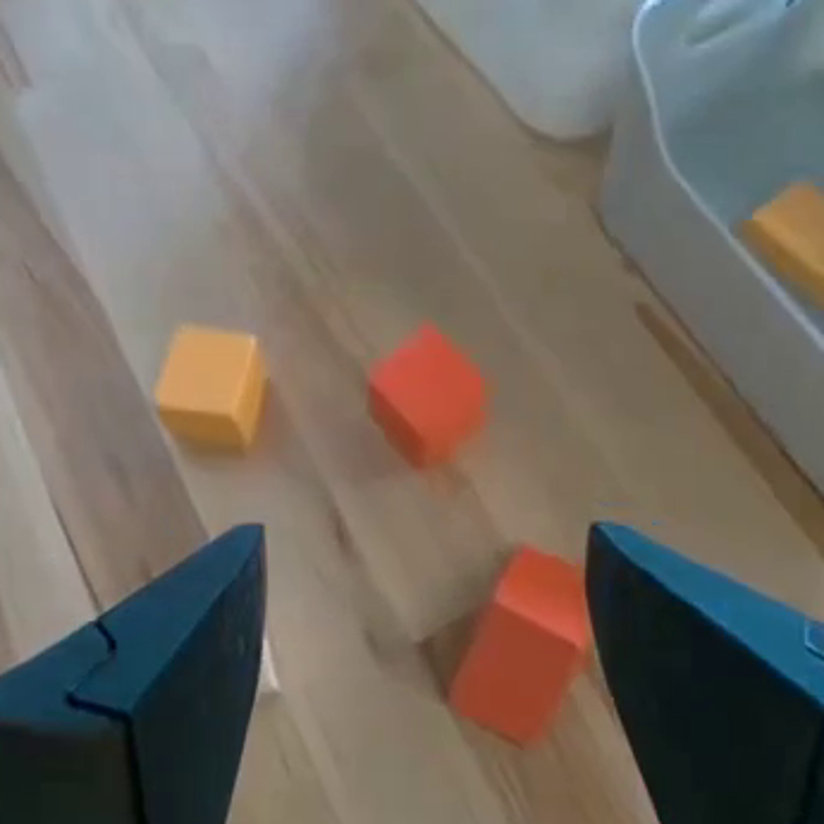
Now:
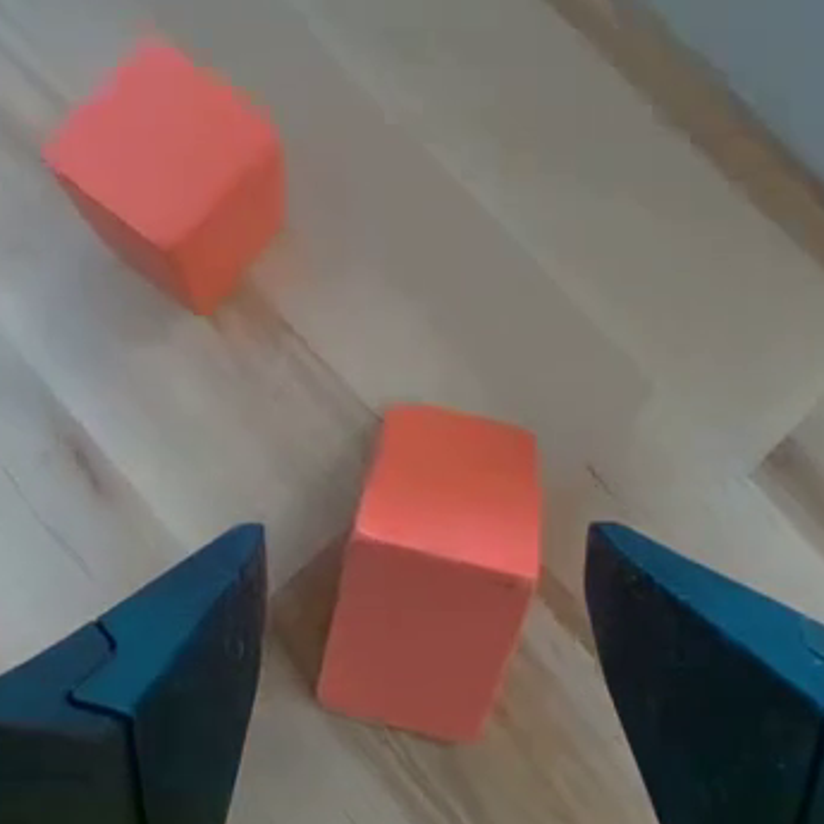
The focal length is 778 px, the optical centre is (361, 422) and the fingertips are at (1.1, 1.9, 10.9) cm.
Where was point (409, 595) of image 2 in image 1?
[516, 642]
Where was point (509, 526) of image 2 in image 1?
[575, 617]
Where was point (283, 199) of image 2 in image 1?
[481, 419]
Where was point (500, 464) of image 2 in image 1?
[575, 585]
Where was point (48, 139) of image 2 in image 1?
[368, 365]
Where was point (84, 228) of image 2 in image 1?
[366, 414]
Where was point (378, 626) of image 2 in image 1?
[495, 658]
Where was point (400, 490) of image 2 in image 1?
[520, 583]
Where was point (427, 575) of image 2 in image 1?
[528, 631]
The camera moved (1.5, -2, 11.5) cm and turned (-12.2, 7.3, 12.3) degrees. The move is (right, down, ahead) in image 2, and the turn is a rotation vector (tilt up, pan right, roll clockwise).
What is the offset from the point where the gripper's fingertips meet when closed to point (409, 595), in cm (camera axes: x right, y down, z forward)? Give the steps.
In image 1: (516, 642)
Lens distortion: small
Corrected for the turn = (516, 642) rotated by (12.2, -7.3, -12.3) degrees = (436, 444)
Disparity in y = 444 - 595 = -151 px
Pixels from centre = 444 - 422 = 22 px
Depth = (focal length · move down - pixels from centre · move ahead) / disparity = (778 · (-2) - 22 · 11.5) / (-151) = (-1556 - 253) / (-151) = -1809 / (-151) = 12.0 cm
Right of the camera = (x - centre x) · depth / focal length = (409 - 361) · 12.0 / 778 = 0.7 cm
Down from the camera = (y - centre y) · depth / focal length = (595 - 422) · 12.0 / 778 = 2.7 cm
From the fingertips = (right, down, depth) - fingertips = (0.7, 2.7, 12.0) - (1.1, 1.9, 10.9) = (-0.4, 0.8, 1.1) cm
Would the fingertips close on that exact spot? maybe
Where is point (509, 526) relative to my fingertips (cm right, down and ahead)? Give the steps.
In image 1: (575, 617)
Lens distortion: small
Corrected for the turn = (575, 617) rotated by (12.2, -7.3, -12.3) degrees = (485, 409)
Disparity in y = 409 - 526 = -117 px
Pixels from centre = 409 - 422 = -13 px
Depth = (focal length · move down - pixels from centre · move ahead) / disparity = (778 · (-2) - (-13) · 11.5) / (-117) = (-1556 - (-149.5)) / (-117) = -1406.5 / (-117) = 12.0 cm
Right of the camera = (x - centre x) · depth / focal length = (509 - 361) · 12.0 / 778 = 2.3 cm
Down from the camera = (y - centre y) · depth / focal length = (526 - 422) · 12.0 / 778 = 1.6 cm
From the fingertips = (right, down, depth) - fingertips = (2.3, 1.6, 12.0) - (1.1, 1.9, 10.9) = (1.2, -0.3, 1.1) cm
Would the fingertips close on that exact spot? maybe
